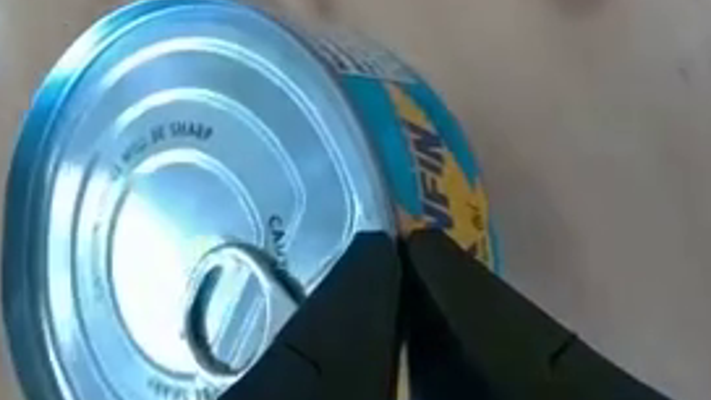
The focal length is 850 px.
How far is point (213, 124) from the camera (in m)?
0.129
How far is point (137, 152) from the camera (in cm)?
13.7
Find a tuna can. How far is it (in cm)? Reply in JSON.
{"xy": [236, 137], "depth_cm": 12.6}
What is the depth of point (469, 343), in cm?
7.4
